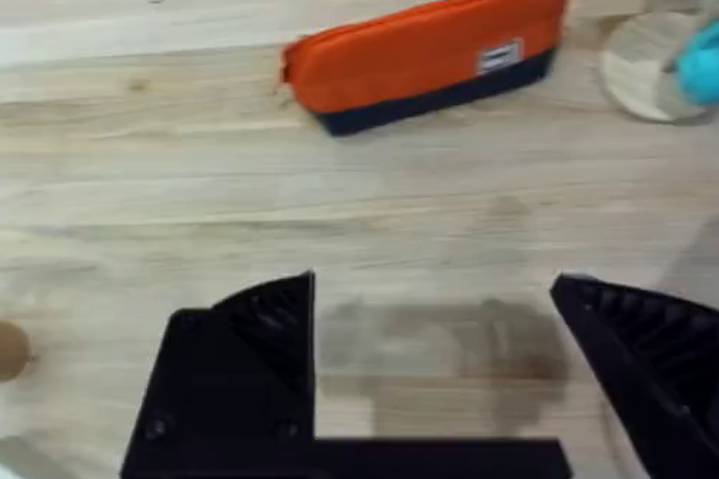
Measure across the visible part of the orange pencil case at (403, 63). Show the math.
Real size ~ 22.9 cm
Endpoints: (294, 93), (562, 21)
Size in the image = sqrt((562 - 294)**2 + (93 - 21)**2) = 278 px
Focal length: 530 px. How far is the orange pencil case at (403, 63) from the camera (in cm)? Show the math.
Distance from the camera = focal length * real size / size in the image = 530 * 22.9 / 278 = 43.7 cm
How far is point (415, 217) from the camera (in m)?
0.469
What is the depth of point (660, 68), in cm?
45.3
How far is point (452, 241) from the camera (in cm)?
45.8
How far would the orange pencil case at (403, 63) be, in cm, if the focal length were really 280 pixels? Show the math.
Distance from the camera = focal length * real size / size in the image = 280 * 22.9 / 278 = 23.1 cm
